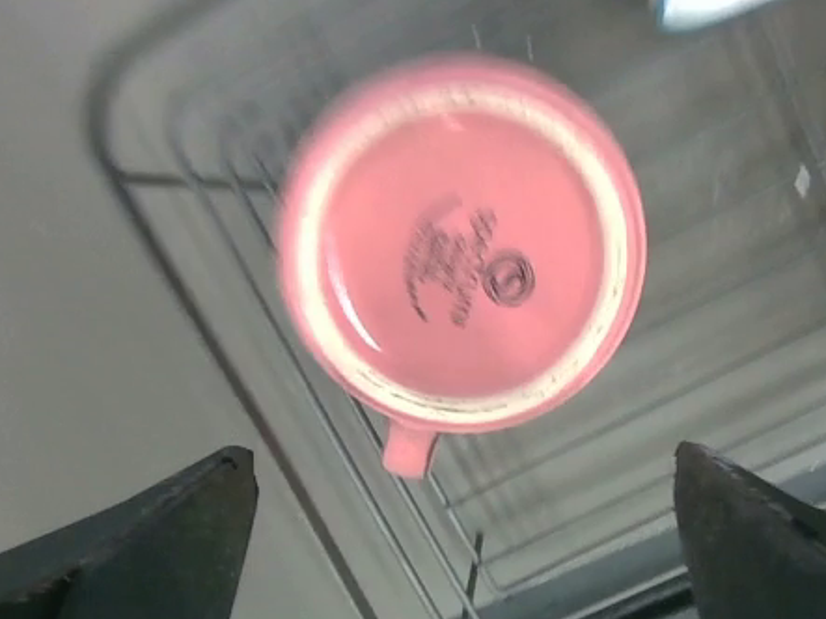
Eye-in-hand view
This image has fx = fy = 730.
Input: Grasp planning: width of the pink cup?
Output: 83mm
